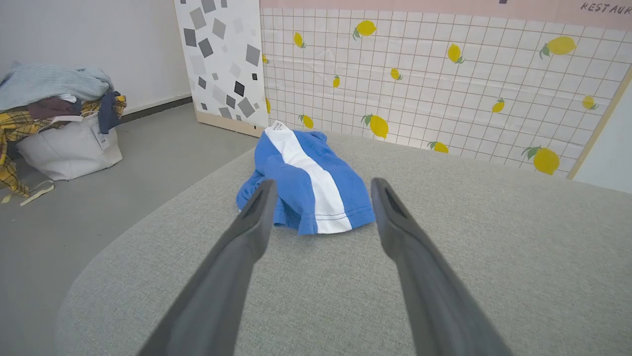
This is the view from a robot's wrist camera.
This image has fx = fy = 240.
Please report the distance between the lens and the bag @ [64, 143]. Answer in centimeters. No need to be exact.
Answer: 96 centimeters
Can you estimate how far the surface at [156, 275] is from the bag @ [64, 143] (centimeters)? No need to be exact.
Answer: 115 centimeters
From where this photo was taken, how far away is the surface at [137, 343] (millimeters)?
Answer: 193 millimeters
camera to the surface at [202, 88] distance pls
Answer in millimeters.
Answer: 1369 millimeters
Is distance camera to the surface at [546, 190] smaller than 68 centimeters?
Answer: Yes
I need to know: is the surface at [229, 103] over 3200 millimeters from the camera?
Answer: No
